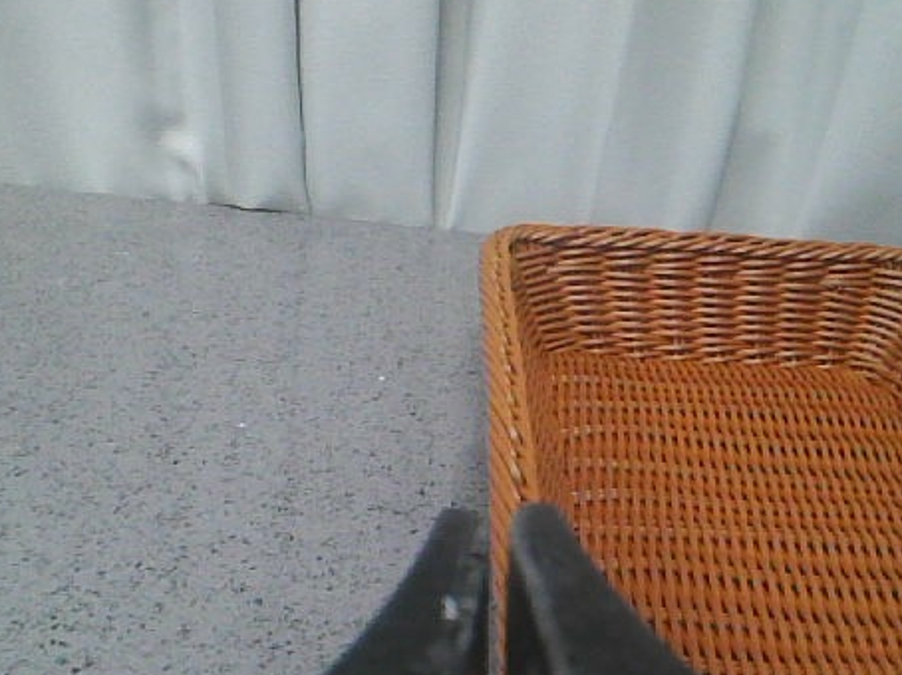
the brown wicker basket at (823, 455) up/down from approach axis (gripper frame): 0.12m down
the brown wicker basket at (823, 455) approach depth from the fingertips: 0.28m
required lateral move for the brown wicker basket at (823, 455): right
